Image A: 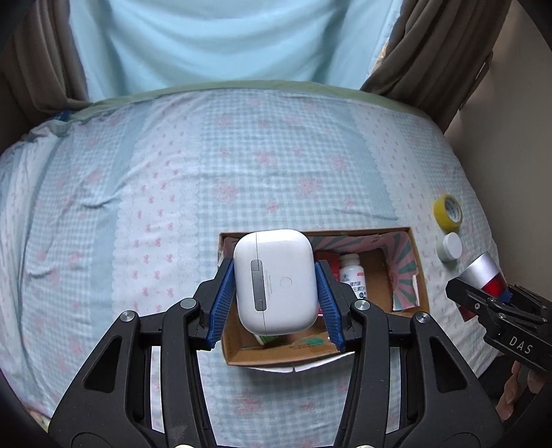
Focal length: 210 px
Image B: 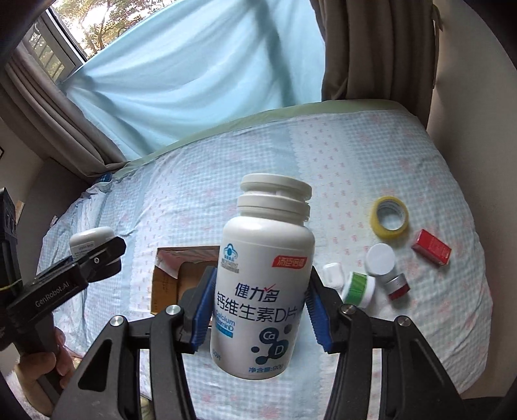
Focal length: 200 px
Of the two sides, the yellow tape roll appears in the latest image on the right.
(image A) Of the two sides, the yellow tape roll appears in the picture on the right.
